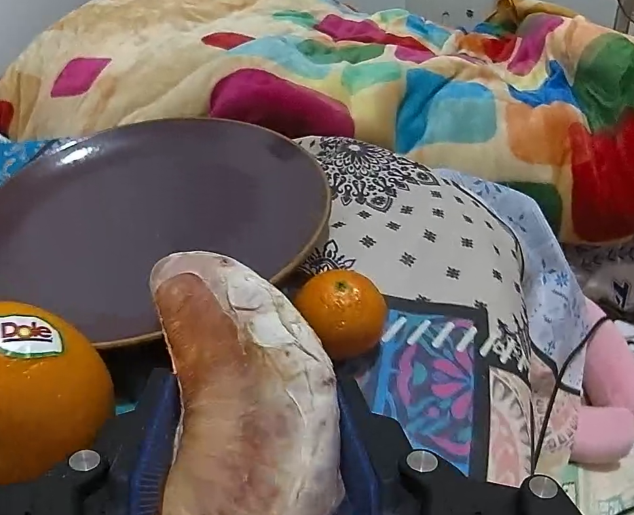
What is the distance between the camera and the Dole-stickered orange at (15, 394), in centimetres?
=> 7.5
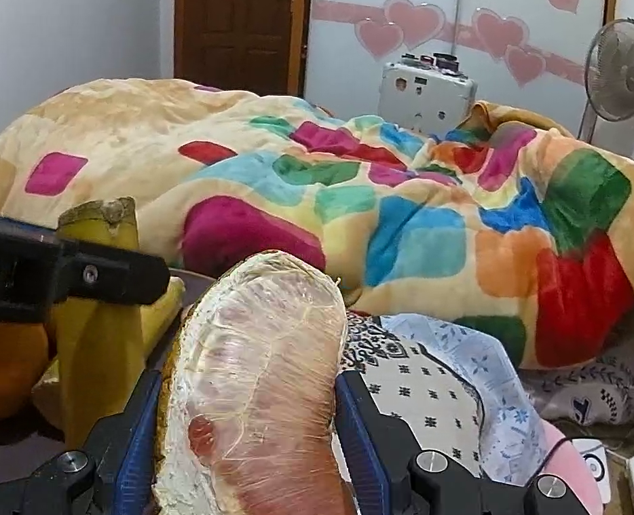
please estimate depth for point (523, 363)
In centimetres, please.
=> 42.6
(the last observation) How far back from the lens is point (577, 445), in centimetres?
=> 40.2
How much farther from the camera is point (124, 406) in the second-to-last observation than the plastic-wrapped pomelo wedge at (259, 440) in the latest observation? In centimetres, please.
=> 3.6
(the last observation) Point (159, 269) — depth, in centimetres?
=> 13.6
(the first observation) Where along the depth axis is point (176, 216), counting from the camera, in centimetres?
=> 20.6
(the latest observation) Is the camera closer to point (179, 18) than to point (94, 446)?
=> no
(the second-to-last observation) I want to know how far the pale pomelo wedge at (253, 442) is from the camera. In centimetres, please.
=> 9.2
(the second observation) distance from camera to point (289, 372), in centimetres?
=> 10.8
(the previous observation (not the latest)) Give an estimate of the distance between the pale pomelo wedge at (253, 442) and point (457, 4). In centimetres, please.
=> 165.7
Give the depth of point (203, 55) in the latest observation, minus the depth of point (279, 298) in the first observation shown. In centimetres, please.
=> 232.3
